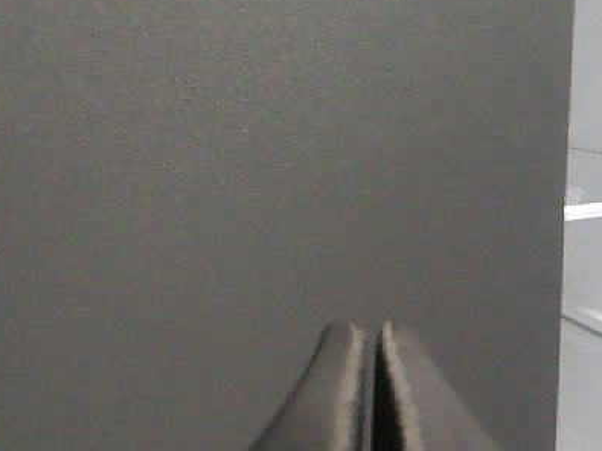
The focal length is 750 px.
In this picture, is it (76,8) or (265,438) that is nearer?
(265,438)

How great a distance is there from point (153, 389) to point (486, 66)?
0.713 ft

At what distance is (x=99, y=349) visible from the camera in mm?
328

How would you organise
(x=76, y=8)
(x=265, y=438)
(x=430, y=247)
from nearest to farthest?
1. (x=265, y=438)
2. (x=76, y=8)
3. (x=430, y=247)

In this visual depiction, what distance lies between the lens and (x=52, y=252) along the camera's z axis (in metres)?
0.31

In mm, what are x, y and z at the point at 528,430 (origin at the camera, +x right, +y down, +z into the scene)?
(129, 116, 429)

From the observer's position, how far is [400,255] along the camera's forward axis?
370 millimetres

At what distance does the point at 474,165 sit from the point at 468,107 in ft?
0.10

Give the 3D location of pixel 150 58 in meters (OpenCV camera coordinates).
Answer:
(-0.061, -0.068, 0.309)

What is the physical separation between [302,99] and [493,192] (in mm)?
116

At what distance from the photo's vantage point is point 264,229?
13.45 inches

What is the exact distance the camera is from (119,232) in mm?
319

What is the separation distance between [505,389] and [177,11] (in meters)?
0.26

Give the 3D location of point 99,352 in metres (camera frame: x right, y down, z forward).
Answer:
(-0.083, 0.052, 0.328)

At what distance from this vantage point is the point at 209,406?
0.35 meters

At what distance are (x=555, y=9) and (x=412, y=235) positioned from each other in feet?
0.46

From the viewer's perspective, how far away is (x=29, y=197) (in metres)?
0.30

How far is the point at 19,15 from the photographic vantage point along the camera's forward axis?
0.29 meters

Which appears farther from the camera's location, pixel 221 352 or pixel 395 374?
pixel 221 352

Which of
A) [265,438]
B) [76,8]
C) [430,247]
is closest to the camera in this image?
[265,438]

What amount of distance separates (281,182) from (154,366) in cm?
9.6

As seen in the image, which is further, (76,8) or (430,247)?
(430,247)

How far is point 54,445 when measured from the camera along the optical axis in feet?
1.09
